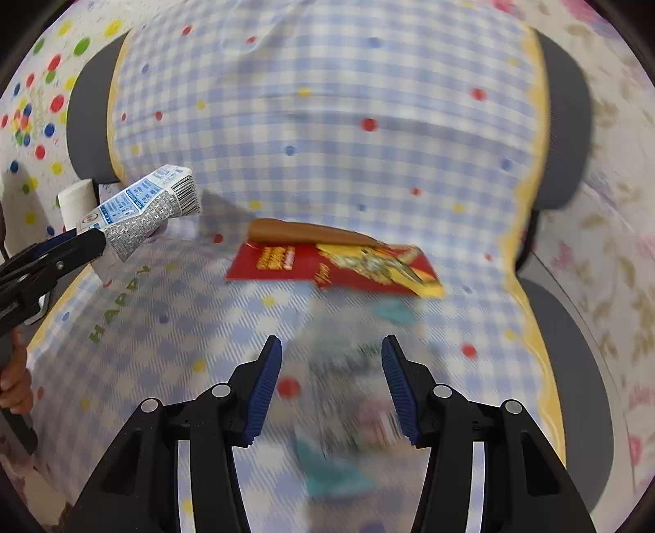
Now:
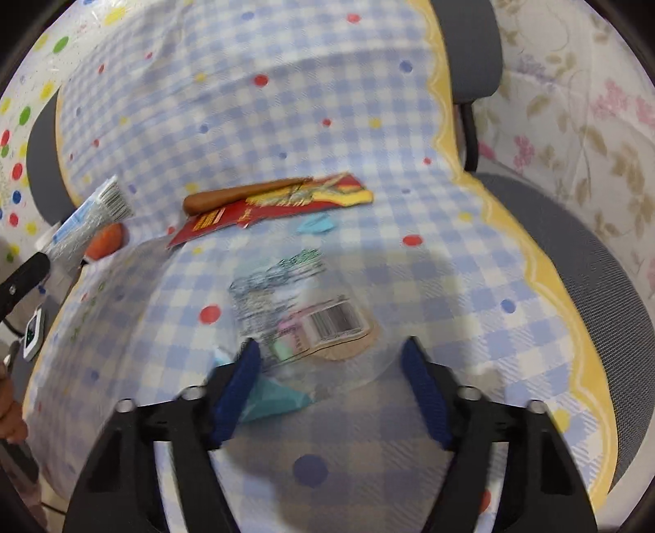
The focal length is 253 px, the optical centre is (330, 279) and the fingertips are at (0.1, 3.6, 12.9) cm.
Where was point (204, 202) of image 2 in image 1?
[272, 234]
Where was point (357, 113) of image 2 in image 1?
[447, 194]
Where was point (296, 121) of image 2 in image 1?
[387, 180]
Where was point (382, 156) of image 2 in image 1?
[453, 241]
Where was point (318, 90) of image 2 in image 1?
[421, 158]
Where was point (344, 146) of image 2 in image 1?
[423, 221]
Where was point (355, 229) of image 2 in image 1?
[425, 326]
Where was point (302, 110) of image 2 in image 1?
[398, 171]
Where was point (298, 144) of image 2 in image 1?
[381, 203]
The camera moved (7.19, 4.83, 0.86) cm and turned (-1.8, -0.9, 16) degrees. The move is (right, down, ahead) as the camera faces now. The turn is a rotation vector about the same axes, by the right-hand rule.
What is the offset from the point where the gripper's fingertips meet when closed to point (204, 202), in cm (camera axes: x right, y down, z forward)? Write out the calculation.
Same point in image 1: (272, 234)
Lens distortion: too large to triangulate
Depth ≈ 24.7 cm
Right of the camera ≈ -14.0 cm
Down from the camera ≈ -8.5 cm
From the fingertips = (right, down, depth) - fingertips = (-14.0, -8.5, 24.7) - (0.1, 3.6, 12.9) = (-14.1, -12.1, 11.8) cm
Is that point where the fingertips would close? no
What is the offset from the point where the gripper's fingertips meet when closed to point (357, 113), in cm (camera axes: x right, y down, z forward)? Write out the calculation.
Same point in image 1: (447, 194)
Lens distortion: too large to triangulate
Depth ≈ 23.8 cm
Right of the camera ≈ 3.0 cm
Down from the camera ≈ -18.5 cm
From the fingertips = (right, down, depth) - fingertips = (3.0, -18.5, 23.8) - (0.1, 3.6, 12.9) = (2.9, -22.1, 10.9) cm
Is that point where the fingertips would close? no
